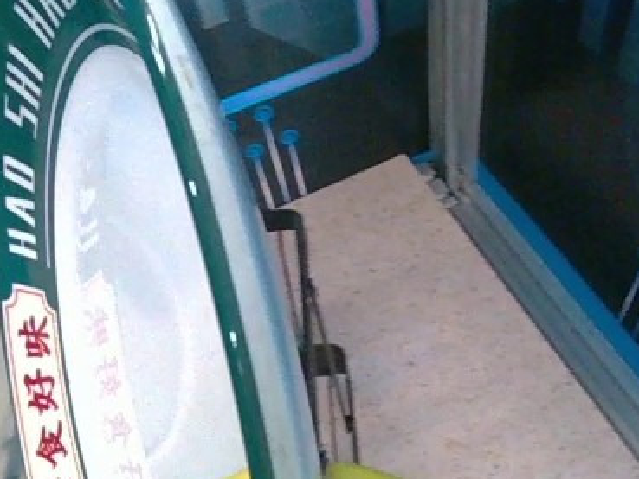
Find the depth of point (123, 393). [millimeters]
192

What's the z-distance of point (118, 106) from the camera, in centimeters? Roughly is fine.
15

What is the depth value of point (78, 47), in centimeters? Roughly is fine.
15

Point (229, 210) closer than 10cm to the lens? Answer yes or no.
yes

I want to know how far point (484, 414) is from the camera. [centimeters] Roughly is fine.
56

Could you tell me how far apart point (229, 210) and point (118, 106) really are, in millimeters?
103

